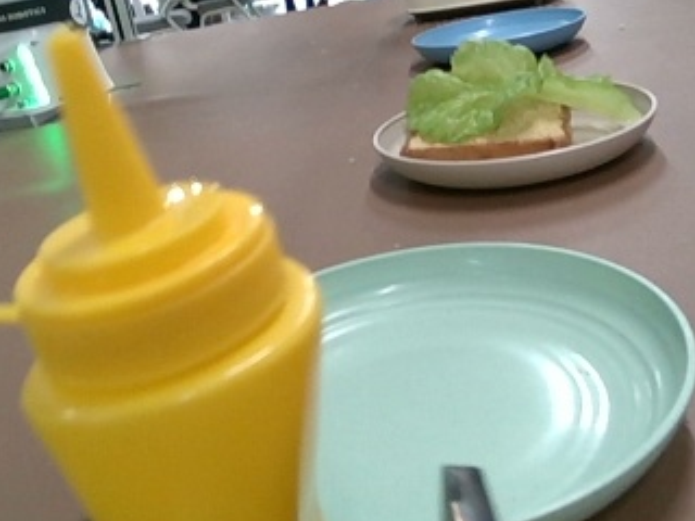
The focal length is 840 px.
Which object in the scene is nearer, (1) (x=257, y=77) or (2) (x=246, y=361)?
(2) (x=246, y=361)

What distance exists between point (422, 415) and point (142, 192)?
21.8 centimetres

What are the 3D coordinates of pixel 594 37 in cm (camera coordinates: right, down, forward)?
(27.3, -24.6, 90.9)

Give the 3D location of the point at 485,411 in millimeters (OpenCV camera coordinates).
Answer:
(50, 54, 308)

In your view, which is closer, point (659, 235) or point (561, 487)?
point (561, 487)

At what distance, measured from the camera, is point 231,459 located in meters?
0.115

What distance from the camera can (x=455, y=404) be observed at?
316 millimetres

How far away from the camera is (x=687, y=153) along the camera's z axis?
1.754 ft

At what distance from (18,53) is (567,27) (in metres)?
0.683

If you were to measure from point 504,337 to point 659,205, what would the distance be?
0.170m

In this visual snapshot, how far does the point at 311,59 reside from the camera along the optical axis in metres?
1.111

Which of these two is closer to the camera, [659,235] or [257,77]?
[659,235]

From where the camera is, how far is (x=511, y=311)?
0.365 metres

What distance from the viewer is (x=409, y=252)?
40.3cm

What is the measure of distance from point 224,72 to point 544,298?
846mm

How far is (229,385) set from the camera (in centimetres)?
11.0

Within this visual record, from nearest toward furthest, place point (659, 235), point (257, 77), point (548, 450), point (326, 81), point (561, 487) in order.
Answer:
point (561, 487), point (548, 450), point (659, 235), point (326, 81), point (257, 77)

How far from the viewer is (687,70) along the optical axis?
0.722 meters

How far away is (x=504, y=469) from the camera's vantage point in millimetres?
274

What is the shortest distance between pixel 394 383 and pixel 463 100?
316 mm

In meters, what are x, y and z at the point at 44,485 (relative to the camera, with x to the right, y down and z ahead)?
(-0.117, 0.086, 0.332)

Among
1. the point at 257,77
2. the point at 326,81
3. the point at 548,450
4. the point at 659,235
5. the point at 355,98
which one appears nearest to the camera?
the point at 548,450

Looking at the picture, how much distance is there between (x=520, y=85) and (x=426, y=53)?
13.65 inches
